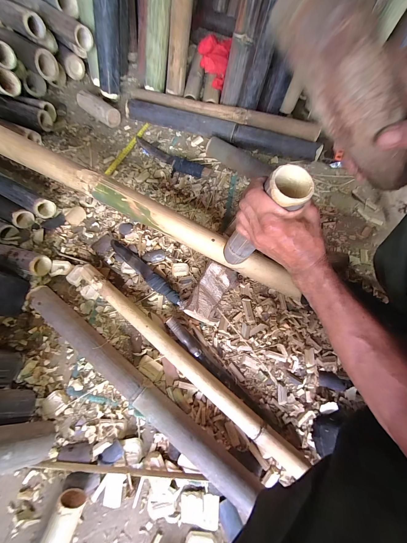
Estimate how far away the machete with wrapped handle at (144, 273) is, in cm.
55.3
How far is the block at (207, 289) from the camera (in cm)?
51.6
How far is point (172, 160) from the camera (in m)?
0.658
